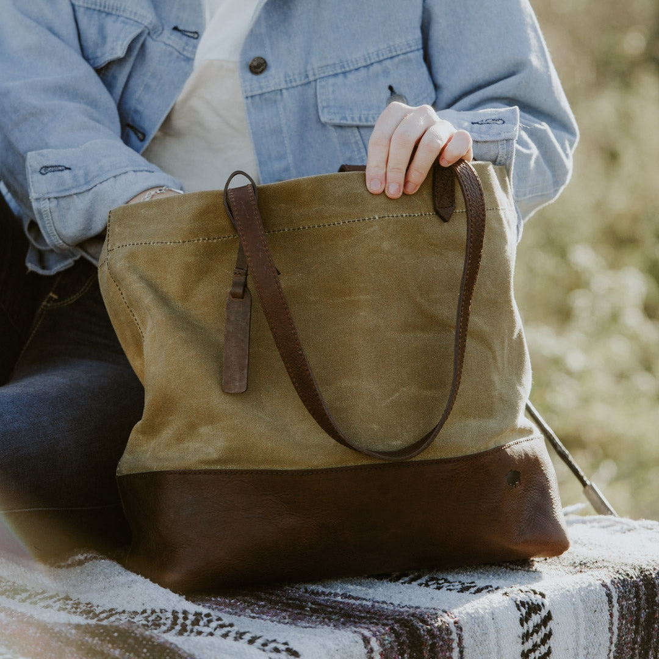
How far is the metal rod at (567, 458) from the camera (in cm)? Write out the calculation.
Opposite edges: (525, 403), (608, 515)
Actual span ≈ 13.4 cm
Span in the image = sqrt((608 - 525)^2 + (515 - 403)^2) = 139 px
Focal length ≈ 1680 px
Distance = focal length * actual span / span in the image = 1680 * 13.4 / 139 = 162.0 cm
